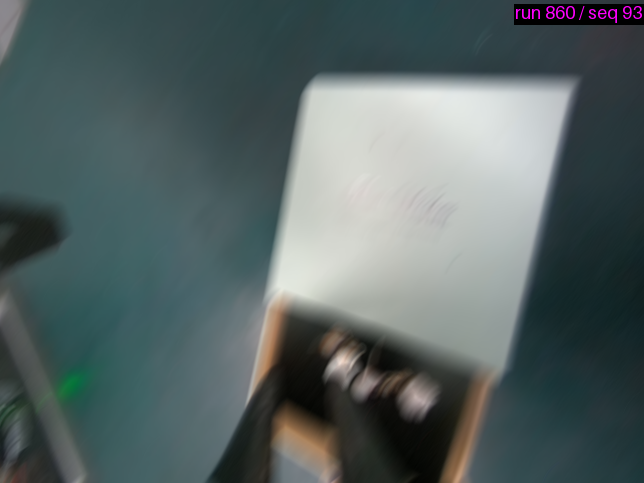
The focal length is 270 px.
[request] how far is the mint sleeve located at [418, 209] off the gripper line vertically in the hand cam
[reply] 5 centimeters up in the tool frame.
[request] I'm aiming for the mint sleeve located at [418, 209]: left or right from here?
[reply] For the mint sleeve located at [418, 209], it's right.
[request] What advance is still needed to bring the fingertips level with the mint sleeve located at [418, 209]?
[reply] 3 centimeters more.
